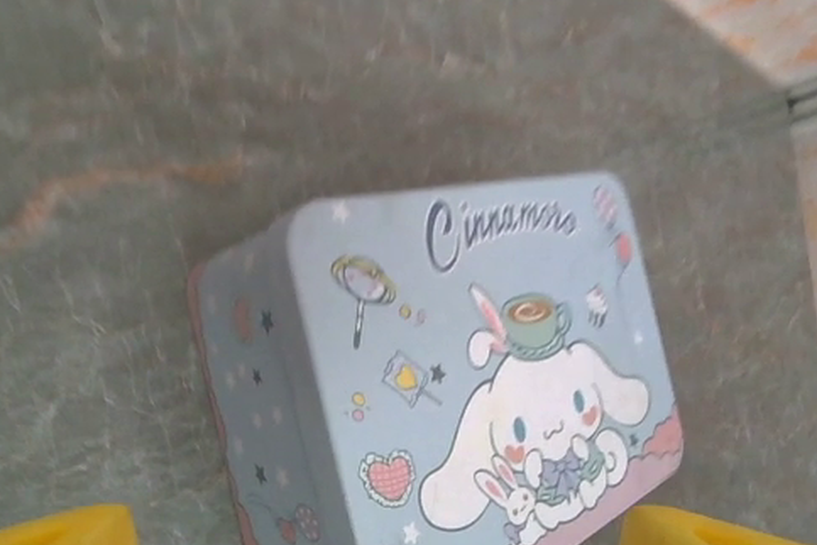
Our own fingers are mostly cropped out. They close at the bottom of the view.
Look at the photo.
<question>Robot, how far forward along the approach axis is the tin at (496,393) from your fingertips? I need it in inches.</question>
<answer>Roughly 4.3 inches.</answer>
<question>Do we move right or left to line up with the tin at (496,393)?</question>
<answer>Right for the tin at (496,393).</answer>
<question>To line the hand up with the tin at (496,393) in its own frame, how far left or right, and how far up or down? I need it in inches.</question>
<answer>The gripper should go 1.5 inches right and 2.0 inches down.</answer>
